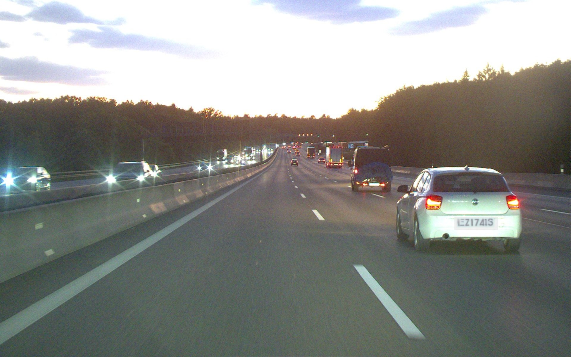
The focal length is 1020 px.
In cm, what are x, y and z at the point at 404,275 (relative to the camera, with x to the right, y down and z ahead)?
(156, 130, 1322)

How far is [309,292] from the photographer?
11.6 m

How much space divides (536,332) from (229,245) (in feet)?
31.1

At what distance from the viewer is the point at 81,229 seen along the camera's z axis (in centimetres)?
1762

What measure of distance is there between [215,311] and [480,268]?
17.0 feet

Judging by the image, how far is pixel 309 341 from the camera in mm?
8418

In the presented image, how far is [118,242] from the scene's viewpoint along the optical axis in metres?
18.4

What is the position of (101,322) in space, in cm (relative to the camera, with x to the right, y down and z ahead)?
(-169, 136, 947)

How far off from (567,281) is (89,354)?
22.6 ft

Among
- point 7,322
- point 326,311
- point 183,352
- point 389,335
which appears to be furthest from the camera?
point 326,311

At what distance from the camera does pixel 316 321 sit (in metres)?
9.46

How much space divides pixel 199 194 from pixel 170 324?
29671 mm

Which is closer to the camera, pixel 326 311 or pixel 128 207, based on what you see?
pixel 326 311

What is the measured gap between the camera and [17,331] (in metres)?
8.96

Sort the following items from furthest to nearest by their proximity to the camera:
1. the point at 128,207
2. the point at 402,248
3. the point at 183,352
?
1. the point at 128,207
2. the point at 402,248
3. the point at 183,352

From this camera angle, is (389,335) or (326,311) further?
(326,311)

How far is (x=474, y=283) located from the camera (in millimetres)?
12421

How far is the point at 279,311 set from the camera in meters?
10.2

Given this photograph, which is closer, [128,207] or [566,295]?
[566,295]

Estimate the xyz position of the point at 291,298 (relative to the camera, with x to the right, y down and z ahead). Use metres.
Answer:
(0.09, 1.35, 11.21)

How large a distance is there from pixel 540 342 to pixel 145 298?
4453 millimetres

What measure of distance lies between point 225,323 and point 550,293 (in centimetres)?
415

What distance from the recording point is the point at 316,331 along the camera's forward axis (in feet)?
29.1
